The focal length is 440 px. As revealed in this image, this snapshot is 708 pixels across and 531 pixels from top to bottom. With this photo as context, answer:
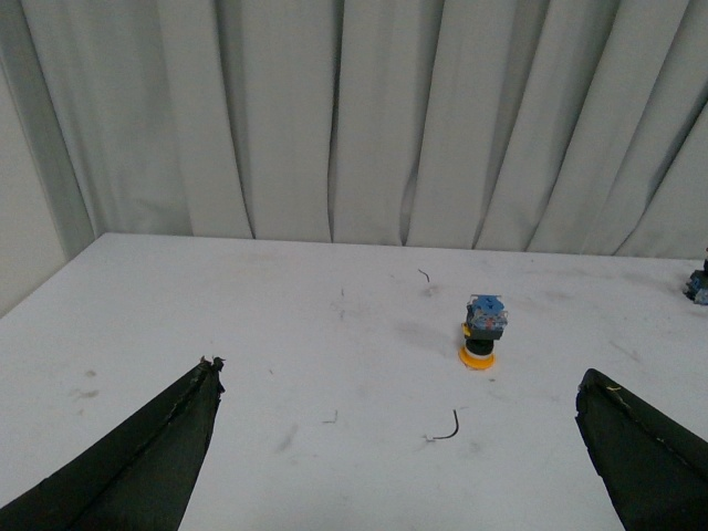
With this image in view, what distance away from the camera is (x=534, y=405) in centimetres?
43.1

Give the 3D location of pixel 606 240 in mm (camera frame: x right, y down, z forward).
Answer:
(391, -48, 680)

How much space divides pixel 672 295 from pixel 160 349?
67.1 cm

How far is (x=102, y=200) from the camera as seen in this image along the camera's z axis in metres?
0.665

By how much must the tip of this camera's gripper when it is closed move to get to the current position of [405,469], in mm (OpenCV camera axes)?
(33, 143, 264)

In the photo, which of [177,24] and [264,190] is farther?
[264,190]

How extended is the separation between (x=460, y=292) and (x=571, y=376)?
0.580 feet

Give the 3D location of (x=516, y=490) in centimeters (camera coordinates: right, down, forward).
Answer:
(13.0, 17.6, 35.3)

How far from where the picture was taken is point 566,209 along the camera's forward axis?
2.105 feet

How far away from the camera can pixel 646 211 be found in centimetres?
64.7

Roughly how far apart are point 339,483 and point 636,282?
535 millimetres

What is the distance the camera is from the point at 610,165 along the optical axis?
589 mm

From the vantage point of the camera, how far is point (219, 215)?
664mm

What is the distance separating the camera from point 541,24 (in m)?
0.502

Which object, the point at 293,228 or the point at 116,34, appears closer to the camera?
the point at 116,34

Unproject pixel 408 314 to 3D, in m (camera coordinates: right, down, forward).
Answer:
(0.067, 0.053, 0.551)

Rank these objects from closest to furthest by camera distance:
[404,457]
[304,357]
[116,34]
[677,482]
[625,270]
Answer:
[677,482], [404,457], [304,357], [116,34], [625,270]

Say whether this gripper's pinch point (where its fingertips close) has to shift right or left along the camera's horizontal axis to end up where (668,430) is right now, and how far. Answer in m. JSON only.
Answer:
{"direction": "right", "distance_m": 0.047}

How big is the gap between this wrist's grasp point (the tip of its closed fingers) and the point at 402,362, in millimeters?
386

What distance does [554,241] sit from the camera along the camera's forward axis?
68.3 cm

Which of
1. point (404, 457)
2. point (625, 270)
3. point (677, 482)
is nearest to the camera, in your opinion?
point (677, 482)

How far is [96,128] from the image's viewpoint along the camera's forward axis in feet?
1.951

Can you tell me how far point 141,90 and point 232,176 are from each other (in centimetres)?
15.5

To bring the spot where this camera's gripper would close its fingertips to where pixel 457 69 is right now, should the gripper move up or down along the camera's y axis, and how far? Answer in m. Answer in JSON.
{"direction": "up", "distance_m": 0.263}

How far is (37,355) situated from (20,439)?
0.114 metres

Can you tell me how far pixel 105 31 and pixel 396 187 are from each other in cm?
41.0

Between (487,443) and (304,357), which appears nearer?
(487,443)
